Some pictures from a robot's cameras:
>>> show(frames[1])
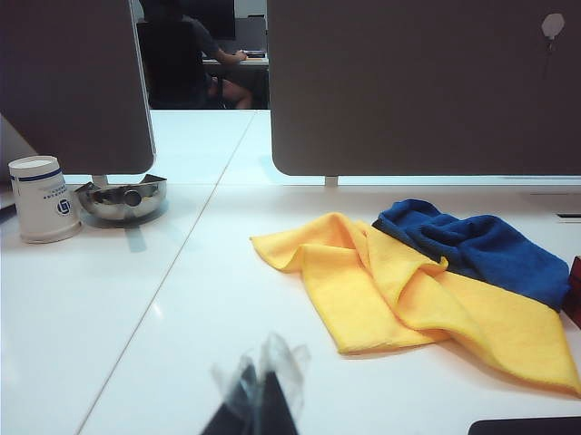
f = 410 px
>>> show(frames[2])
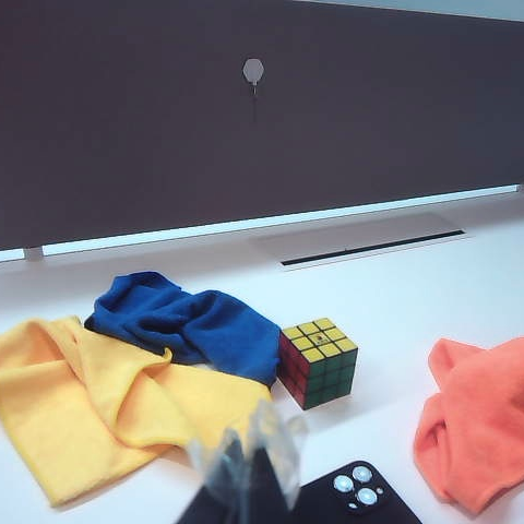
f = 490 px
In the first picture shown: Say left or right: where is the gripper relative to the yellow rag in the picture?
Left.
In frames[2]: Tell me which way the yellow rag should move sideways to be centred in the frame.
Right.
